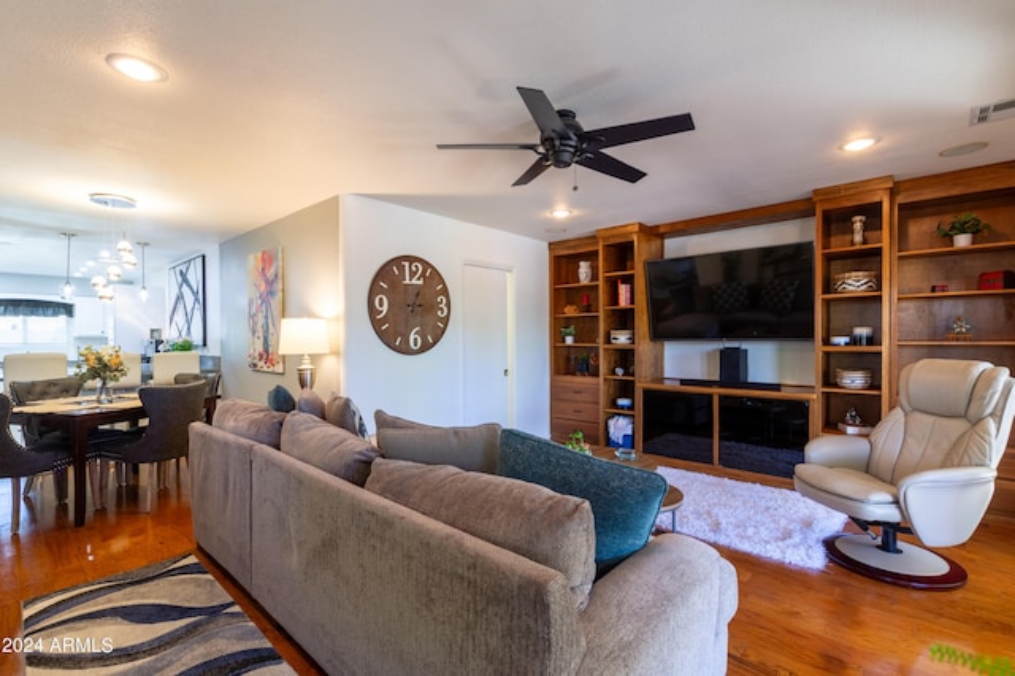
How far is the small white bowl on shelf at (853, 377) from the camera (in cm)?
361.1
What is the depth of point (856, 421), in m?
3.654
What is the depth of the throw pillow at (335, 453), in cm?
181.0
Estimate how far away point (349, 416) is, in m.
2.262
